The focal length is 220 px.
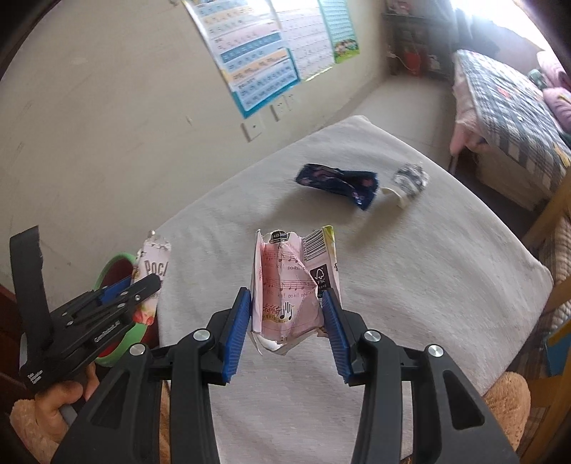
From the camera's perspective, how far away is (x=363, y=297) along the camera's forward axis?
0.773ft

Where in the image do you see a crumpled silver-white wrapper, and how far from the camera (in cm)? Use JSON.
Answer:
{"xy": [409, 182], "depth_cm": 24.8}

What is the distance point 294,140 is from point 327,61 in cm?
55.0

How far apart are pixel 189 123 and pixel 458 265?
76.1cm

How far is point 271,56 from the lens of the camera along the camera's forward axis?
26.04 inches

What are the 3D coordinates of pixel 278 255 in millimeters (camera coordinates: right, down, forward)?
(-5, 8, 130)

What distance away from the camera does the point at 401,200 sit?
245mm

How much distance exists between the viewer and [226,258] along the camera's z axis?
32.6 cm

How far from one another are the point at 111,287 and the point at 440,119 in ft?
5.61

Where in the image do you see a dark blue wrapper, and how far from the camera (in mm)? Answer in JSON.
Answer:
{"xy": [339, 183], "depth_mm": 300}

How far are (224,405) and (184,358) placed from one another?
0.22m

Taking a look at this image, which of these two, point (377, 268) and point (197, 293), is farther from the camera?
point (197, 293)

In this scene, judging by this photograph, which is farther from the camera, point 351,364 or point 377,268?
point 377,268

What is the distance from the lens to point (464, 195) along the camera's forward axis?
0.828ft

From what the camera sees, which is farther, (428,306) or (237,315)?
(428,306)

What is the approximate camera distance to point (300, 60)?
30.55 inches

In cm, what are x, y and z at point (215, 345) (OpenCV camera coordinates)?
(-2.8, 4.1, 7.5)

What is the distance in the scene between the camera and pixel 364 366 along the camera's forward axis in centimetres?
6.5

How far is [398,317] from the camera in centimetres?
20.9
